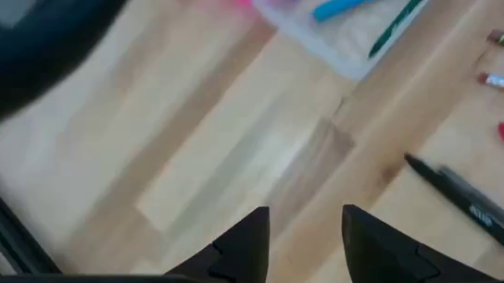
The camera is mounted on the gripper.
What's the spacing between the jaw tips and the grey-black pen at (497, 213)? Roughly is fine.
About 203 millimetres
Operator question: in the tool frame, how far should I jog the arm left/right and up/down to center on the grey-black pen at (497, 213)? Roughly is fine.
Right: 160 millimetres; down: 57 millimetres
